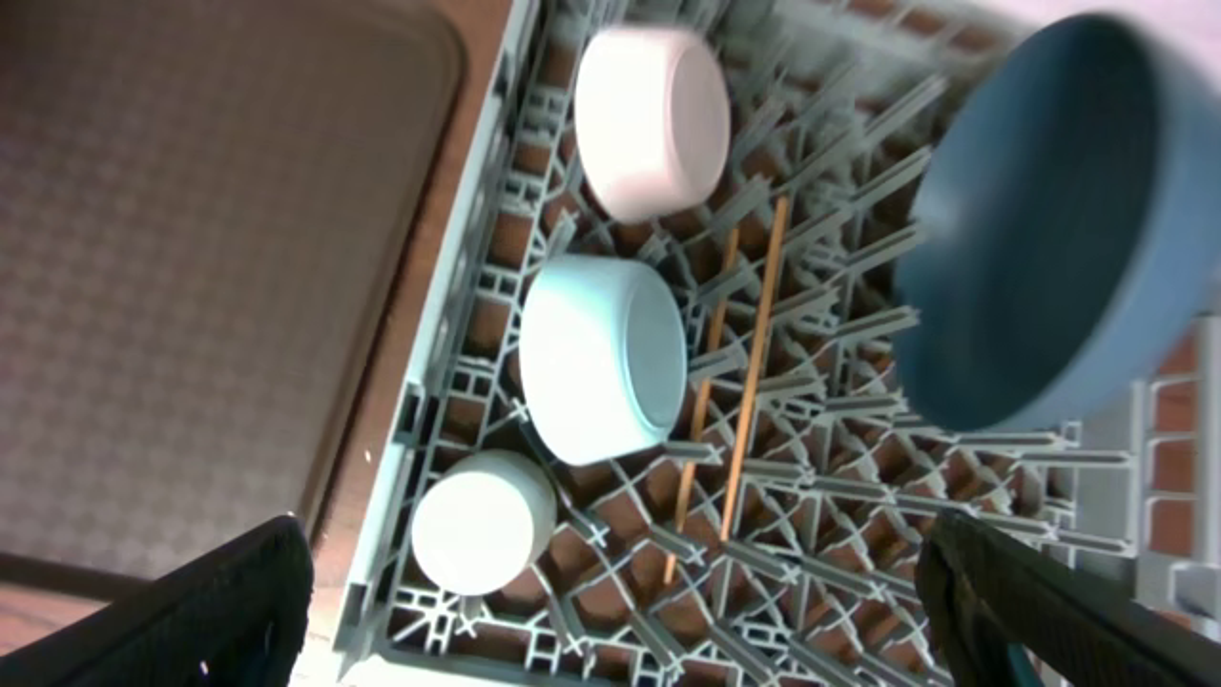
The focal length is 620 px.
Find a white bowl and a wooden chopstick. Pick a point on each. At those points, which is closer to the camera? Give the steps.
White bowl: at (603, 344), depth ≈ 29.8 cm
Wooden chopstick: at (731, 241), depth ≈ 43.0 cm
Compare the depths: 29.8 < 43.0
Answer: white bowl
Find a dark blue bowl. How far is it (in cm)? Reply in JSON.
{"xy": [1057, 277], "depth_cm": 31.5}
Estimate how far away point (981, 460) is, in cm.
45.2
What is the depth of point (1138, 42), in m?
0.237
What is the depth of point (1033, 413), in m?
0.253
